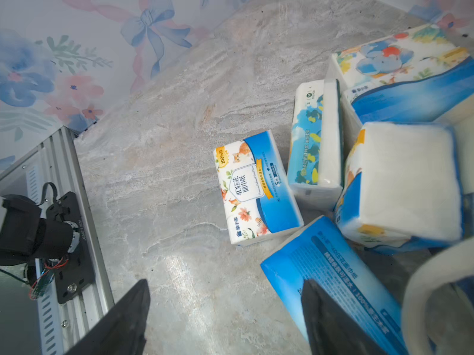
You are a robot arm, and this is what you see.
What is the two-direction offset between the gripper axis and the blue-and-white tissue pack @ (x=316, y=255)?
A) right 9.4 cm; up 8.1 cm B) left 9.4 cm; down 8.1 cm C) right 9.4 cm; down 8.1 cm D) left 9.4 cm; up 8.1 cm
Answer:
C
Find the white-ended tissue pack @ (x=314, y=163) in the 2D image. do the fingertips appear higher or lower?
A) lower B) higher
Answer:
A
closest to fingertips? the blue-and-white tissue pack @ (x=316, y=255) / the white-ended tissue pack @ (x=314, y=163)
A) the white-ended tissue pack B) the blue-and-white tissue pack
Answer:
B
